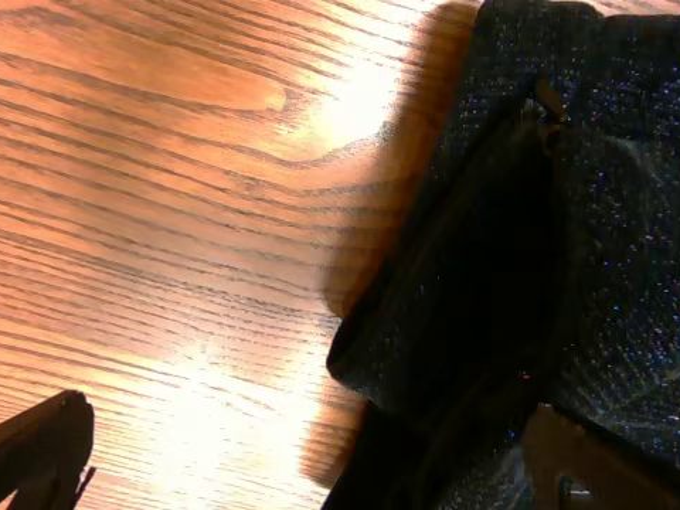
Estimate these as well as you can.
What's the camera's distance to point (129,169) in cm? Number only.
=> 16.3
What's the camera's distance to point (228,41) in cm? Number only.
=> 15.1
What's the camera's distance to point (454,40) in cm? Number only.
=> 15.6
